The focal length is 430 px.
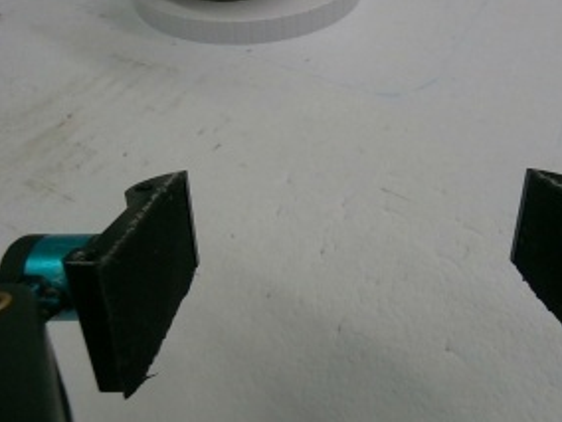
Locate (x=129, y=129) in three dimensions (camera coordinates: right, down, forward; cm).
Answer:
(-7.6, -4.1, 22.8)

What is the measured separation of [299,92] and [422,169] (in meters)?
0.09

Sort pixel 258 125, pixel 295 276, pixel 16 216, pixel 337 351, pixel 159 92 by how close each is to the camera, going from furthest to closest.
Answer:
pixel 159 92 → pixel 258 125 → pixel 16 216 → pixel 295 276 → pixel 337 351

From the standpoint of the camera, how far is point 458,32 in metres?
0.27

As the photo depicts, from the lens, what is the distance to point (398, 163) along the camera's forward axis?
198 mm

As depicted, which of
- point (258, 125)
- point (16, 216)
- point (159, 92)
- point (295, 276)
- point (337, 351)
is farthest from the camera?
point (159, 92)

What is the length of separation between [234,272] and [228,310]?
1.6cm

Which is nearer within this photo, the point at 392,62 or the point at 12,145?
the point at 12,145

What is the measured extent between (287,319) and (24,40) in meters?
0.27

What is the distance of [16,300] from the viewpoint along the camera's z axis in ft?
0.23

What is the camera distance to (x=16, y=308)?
2.64 inches

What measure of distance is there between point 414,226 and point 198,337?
0.308ft

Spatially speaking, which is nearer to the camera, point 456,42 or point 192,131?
point 192,131

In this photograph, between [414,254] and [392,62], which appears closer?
[414,254]

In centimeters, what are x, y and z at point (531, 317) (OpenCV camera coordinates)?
(8.9, 3.8, 14.4)

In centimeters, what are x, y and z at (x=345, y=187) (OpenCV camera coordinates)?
(2.9, -1.0, 19.1)

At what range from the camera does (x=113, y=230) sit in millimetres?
81

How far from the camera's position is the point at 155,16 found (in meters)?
0.29

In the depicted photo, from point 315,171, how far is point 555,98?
0.464 feet

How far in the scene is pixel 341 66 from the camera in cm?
25.3

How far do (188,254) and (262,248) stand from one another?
70 mm

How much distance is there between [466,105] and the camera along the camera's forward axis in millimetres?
222

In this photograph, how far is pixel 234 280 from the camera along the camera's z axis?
0.540ft
